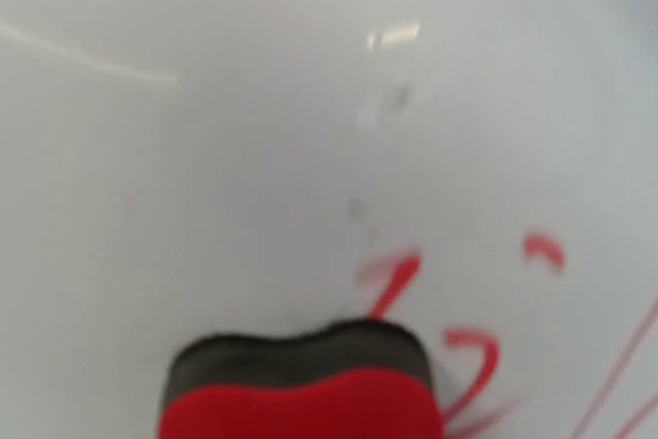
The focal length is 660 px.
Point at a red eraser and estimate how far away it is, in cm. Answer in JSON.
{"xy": [297, 421], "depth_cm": 8.3}
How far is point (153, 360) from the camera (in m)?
0.095
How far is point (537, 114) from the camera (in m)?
0.088
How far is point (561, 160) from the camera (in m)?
0.090
